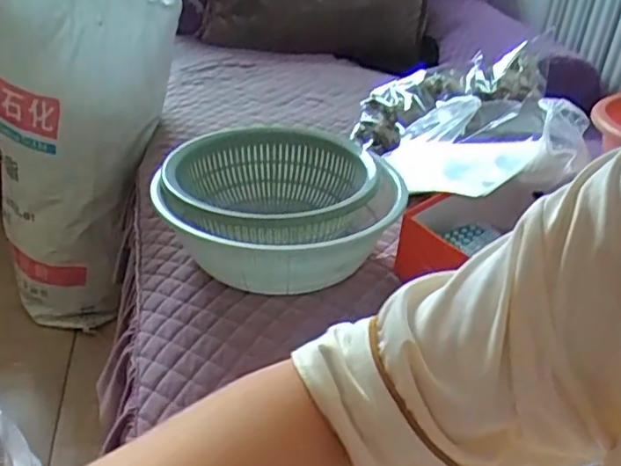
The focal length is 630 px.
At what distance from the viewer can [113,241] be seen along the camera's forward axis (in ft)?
4.335

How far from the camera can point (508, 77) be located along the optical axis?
106.2 centimetres

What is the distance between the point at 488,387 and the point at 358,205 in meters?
0.509

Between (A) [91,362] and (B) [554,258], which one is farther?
(A) [91,362]

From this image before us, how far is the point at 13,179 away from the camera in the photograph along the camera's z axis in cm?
123.7

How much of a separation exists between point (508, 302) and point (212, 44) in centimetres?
143.0

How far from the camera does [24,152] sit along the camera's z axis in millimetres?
1192

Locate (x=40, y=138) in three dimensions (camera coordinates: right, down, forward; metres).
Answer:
(-0.498, -0.175, 1.162)

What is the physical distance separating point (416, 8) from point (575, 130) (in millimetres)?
839

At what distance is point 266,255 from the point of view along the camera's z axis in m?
0.711

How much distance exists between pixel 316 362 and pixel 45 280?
120.0 cm

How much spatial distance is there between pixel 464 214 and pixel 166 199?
393 millimetres

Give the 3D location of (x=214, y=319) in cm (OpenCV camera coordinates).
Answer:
(-11.6, 10.5, 76.1)

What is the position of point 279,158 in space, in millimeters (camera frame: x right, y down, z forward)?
(-47, -112, 947)

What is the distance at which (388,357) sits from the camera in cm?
27.8

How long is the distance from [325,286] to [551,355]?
0.544 meters

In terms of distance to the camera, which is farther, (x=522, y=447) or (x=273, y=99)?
(x=273, y=99)

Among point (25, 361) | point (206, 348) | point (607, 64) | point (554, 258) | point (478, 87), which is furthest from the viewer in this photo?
point (607, 64)

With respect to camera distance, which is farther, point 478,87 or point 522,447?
point 478,87

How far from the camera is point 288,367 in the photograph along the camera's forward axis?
12.36 inches

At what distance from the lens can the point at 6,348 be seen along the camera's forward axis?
4.288 feet

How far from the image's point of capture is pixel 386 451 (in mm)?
282

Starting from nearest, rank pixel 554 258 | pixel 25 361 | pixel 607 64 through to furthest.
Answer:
1. pixel 554 258
2. pixel 25 361
3. pixel 607 64
